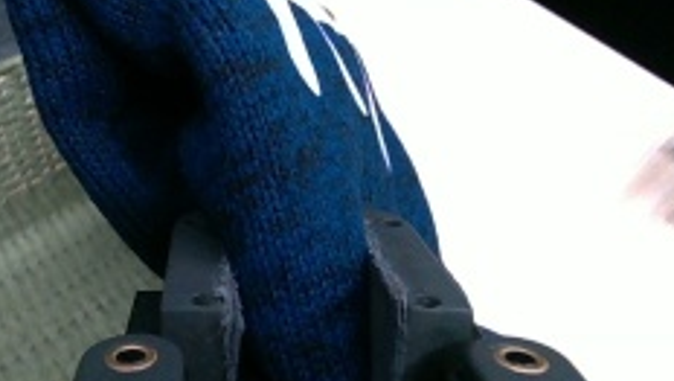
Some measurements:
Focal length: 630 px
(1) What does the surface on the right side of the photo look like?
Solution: Bright, plain white
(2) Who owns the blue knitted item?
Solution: The photo can't tell me that.
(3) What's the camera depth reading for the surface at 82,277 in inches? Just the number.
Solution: 15.8
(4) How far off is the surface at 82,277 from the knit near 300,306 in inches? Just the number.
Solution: 14.0
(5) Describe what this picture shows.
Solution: A dark gripper's two jaws are holding a blue knitted fabric item with white markings, with a bright white surface to the right and a greenish woven-looking surface to the left.
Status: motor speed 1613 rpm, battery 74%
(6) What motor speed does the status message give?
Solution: 1613 rpm
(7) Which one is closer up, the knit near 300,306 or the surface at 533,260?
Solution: knit near 300,306
